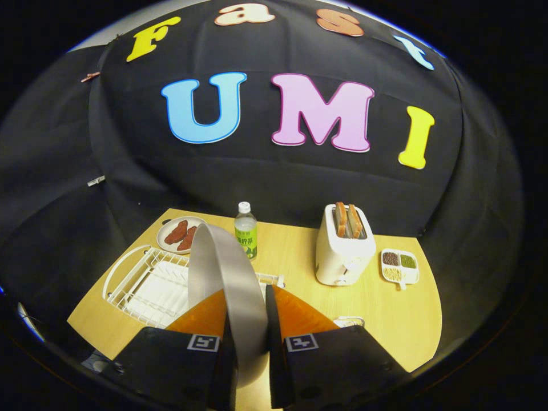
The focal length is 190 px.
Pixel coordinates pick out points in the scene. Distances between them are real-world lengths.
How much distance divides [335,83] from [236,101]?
34.9cm

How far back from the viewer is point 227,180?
0.719 meters

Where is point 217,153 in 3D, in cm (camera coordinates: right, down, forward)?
(-20.6, -22.7, 65.4)

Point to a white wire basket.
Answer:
(350,321)

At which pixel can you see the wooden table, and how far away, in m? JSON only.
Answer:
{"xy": [387, 319], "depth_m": 0.337}

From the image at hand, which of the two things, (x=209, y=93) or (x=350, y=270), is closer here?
(x=350, y=270)

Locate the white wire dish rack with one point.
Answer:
(143,285)

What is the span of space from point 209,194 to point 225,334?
0.754m

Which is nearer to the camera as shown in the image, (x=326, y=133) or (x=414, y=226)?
(x=326, y=133)

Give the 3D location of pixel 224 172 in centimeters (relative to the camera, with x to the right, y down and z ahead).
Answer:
(-19.0, -14.8, 70.1)

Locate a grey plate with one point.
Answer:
(223, 264)

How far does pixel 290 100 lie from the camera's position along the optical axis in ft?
1.716

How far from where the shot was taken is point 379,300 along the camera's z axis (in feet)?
1.324

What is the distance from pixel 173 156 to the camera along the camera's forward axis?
26.19 inches

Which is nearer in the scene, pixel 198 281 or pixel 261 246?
pixel 198 281

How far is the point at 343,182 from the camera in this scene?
0.689m

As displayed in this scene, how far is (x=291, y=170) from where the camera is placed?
0.677m

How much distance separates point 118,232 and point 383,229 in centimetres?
143.1

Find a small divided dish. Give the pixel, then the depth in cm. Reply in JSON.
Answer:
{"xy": [400, 266], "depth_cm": 49.6}

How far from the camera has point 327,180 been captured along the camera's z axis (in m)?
0.689

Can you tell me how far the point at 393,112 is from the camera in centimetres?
50.7

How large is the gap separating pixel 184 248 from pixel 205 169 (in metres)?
0.360

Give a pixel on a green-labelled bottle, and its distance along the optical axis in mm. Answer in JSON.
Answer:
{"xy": [245, 230], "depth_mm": 474}
